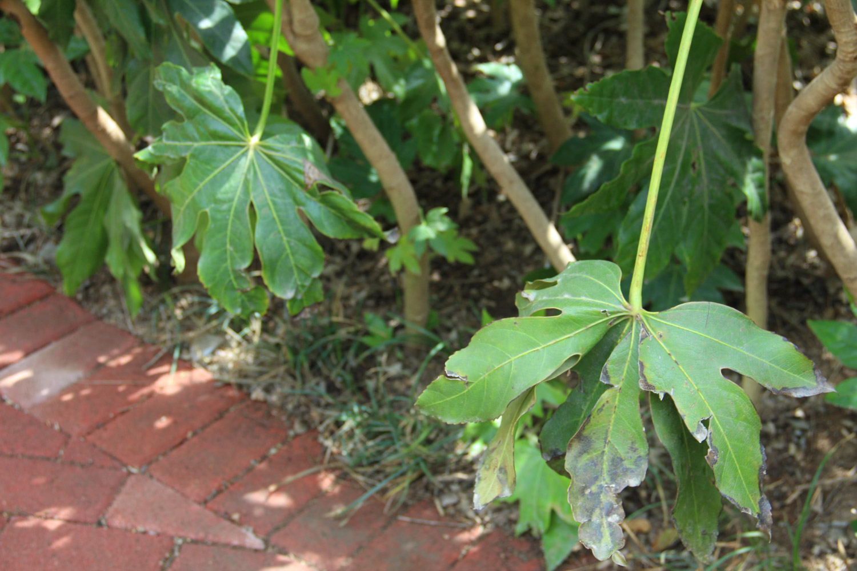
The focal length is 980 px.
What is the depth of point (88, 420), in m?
1.23
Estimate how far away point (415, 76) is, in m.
1.25
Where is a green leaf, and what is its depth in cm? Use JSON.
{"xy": [685, 166], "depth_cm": 92.5}
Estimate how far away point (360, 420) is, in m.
1.23
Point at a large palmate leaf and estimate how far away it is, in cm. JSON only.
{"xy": [616, 411], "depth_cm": 70.5}
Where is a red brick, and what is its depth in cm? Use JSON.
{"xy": [112, 389], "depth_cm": 128.4}
